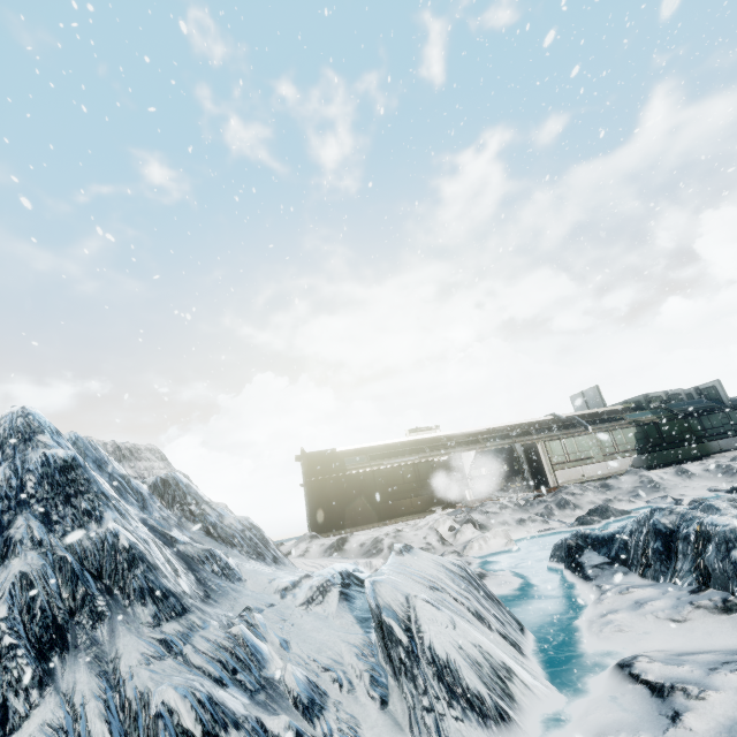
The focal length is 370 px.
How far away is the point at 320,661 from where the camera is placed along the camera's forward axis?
4.80 meters

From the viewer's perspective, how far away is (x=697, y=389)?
1118 inches

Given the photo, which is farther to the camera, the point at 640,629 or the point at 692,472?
the point at 692,472

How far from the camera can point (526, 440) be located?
22.7 metres

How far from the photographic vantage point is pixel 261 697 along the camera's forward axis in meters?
4.02

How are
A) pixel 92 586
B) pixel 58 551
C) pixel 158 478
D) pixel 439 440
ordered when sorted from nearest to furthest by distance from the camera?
pixel 92 586 < pixel 58 551 < pixel 158 478 < pixel 439 440

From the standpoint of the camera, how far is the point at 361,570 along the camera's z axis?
713cm

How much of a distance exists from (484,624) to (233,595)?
3918 mm

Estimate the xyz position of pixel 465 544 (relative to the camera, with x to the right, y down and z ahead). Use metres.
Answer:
(3.48, 6.27, 13.16)

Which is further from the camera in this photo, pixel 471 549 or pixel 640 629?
pixel 471 549

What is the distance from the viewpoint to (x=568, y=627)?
6270mm

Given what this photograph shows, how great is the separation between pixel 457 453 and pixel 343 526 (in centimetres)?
773

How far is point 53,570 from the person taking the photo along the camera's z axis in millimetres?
4801

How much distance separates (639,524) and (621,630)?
3.70m

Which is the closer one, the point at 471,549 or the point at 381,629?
the point at 381,629

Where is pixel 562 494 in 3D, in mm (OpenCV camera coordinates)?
(9256, 6015, 17578)

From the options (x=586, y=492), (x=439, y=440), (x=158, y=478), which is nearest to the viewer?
(x=158, y=478)

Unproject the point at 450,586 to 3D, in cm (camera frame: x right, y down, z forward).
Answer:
(125, 332, 561)

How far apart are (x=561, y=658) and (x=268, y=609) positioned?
14.6 ft

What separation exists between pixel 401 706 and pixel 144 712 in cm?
262

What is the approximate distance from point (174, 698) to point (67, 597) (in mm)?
2261

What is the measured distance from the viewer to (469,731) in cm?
369

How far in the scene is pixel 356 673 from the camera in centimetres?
457
